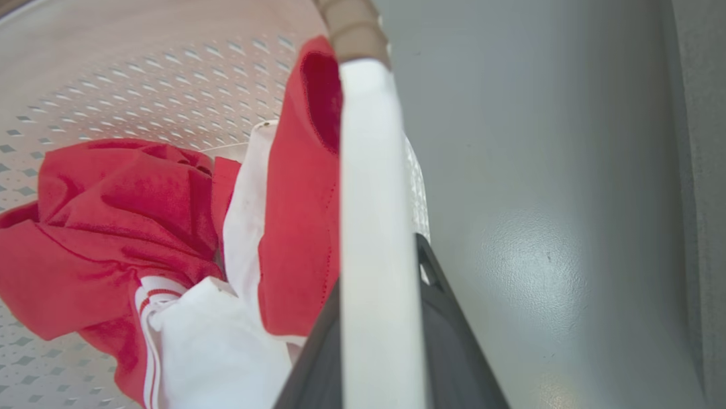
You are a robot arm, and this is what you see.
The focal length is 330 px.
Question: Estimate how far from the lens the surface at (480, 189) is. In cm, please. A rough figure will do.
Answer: 20 cm

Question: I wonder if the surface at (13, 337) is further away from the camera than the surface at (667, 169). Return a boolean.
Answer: true

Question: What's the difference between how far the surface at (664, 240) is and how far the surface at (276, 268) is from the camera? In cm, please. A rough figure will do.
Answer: 4 cm

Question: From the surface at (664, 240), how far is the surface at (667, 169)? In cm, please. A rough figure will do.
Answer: 4 cm

